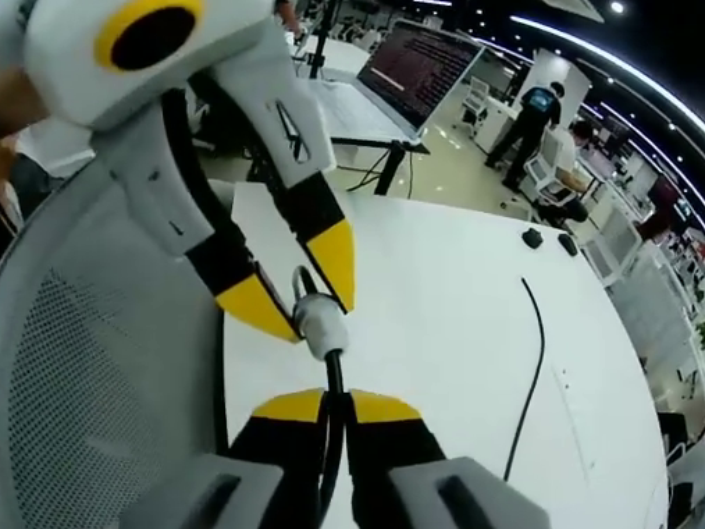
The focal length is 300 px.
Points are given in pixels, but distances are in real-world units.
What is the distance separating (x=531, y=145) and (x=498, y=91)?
2742 mm

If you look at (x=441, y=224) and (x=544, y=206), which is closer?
(x=441, y=224)

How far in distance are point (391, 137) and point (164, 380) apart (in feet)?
1.692

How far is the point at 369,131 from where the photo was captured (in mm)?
495

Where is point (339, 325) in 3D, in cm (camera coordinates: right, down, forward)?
(-0.5, 2.6, 12.5)

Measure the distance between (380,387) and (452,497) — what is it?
1.039 ft

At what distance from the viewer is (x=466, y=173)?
116.27 inches

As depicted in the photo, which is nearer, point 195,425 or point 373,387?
point 195,425

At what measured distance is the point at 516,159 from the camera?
2.893 m

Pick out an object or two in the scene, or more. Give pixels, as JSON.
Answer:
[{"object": "cable", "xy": [335, 373]}]

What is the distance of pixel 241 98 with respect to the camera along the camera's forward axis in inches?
3.51

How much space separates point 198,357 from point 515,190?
3591 mm

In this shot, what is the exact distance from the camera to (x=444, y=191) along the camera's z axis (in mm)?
2492

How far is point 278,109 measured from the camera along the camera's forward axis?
96 mm

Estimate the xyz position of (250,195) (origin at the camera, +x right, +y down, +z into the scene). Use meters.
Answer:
(-0.185, -0.126, 0.504)

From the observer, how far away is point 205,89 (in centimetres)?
9.1

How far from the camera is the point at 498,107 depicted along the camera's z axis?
129.95 inches

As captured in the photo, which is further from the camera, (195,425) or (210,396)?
(210,396)
